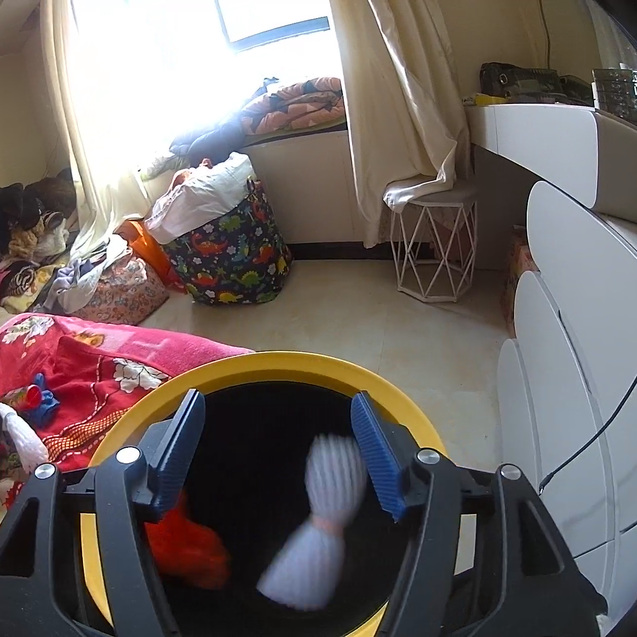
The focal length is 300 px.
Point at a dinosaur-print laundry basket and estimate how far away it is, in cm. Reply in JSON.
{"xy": [237, 257], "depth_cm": 116.8}
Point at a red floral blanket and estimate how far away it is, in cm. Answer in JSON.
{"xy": [99, 368], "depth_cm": 33.3}
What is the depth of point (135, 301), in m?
1.41
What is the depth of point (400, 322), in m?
1.03
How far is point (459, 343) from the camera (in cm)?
87.0
